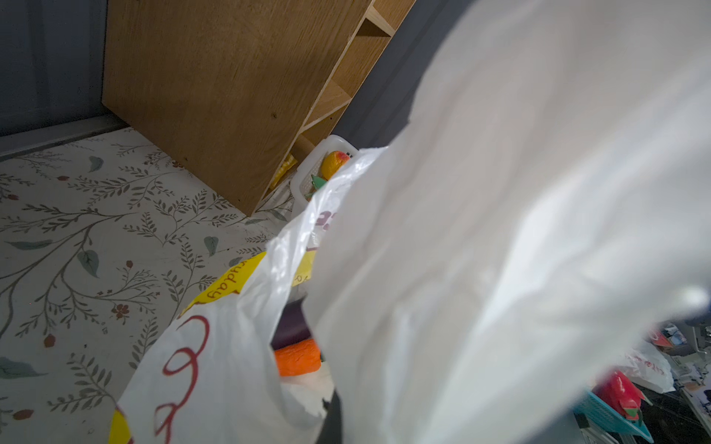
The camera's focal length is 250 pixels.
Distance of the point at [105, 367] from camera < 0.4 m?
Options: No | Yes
Yes

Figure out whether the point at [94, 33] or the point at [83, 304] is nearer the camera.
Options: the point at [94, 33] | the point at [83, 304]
the point at [83, 304]

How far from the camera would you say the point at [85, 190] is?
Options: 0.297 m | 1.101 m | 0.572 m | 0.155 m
0.297 m

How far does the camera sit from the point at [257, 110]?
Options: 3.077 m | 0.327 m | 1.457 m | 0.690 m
0.327 m

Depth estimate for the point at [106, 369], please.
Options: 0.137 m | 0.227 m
0.227 m

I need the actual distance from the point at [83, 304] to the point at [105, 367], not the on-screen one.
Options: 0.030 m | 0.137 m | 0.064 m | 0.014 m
0.064 m

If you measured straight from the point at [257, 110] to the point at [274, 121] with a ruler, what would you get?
0.026 m

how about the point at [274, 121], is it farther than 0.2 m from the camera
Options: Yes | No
Yes

